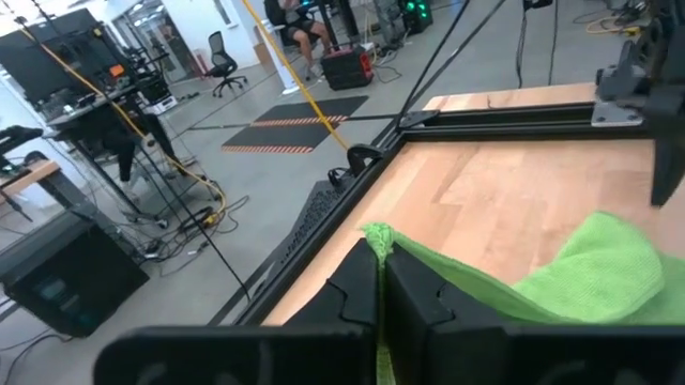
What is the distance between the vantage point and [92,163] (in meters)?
2.403

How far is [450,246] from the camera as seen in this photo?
15.80 inches

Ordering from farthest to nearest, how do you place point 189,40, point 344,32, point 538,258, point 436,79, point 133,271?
point 189,40, point 344,32, point 436,79, point 133,271, point 538,258

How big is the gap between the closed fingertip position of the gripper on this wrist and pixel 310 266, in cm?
36.0

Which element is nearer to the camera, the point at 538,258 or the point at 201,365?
the point at 201,365

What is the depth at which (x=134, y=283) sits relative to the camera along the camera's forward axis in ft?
7.205

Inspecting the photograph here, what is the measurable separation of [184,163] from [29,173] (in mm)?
1625

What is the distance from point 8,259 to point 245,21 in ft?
15.929

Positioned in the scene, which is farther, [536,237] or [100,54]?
[100,54]

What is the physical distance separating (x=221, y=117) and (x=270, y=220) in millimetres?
3120

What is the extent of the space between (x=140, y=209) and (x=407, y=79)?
2805 millimetres

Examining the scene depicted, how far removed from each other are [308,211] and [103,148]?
2174 mm

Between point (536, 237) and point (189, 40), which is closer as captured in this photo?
point (536, 237)

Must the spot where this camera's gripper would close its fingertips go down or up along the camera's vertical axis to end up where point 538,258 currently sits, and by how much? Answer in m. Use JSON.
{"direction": "down", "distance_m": 0.044}

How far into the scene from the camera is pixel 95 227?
77.36 inches

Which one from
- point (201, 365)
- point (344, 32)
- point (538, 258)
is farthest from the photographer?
point (344, 32)

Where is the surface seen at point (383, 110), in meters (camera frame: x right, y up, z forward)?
(0.349, 0.773, 3.149)

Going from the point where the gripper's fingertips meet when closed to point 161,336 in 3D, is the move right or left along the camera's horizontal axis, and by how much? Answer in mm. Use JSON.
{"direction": "left", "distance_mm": 29}

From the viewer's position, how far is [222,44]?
5.500 meters

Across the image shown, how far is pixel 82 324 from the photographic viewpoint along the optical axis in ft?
6.514

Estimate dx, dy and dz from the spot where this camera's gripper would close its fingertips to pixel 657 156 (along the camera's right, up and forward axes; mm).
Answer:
(244, 51, 169)

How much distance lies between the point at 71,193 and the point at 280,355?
275.3 centimetres

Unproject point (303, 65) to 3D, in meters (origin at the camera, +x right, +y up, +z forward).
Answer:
(-0.581, 1.809, 4.807)

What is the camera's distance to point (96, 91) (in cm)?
216.1

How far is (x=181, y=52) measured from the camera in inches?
223.45

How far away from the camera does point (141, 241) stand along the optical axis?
2.661 meters

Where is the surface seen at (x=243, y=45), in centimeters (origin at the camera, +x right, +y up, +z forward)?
(-170.4, 252.1, 577.6)
